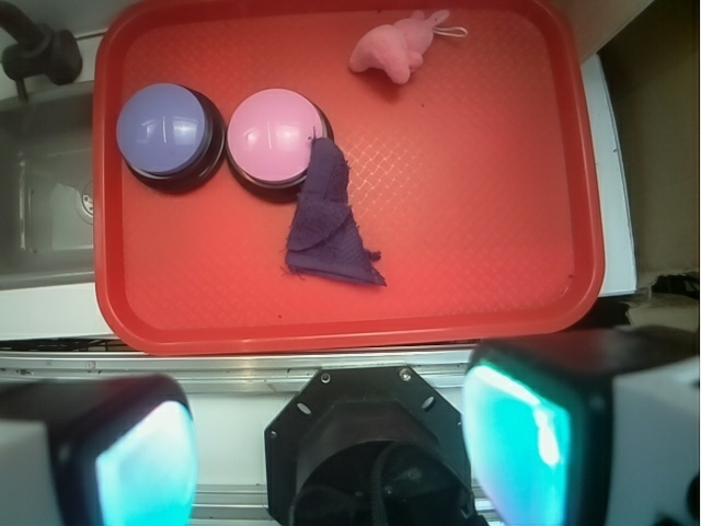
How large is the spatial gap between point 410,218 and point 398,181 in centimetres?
3.3

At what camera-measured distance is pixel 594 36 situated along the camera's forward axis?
276 mm

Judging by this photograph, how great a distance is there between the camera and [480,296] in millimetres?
292

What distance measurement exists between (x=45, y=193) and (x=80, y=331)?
12.4 cm

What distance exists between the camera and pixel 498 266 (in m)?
0.294

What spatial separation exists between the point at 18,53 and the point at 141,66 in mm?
108

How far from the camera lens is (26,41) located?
265mm

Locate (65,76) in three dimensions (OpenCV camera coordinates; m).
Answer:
(-0.237, -0.170, 0.295)

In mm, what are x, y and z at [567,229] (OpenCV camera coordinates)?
(199, -33, 297)

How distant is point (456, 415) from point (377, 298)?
0.348 ft

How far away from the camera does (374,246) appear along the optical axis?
295 mm

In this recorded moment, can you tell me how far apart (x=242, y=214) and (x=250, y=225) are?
0.011 meters

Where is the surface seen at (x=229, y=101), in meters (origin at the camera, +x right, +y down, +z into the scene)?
(-0.087, -0.141, 0.299)

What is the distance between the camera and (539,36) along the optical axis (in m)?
0.305

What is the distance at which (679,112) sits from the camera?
24.8 centimetres

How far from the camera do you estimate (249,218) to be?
0.295m

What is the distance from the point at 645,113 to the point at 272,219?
0.335 metres

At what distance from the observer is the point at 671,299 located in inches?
10.93
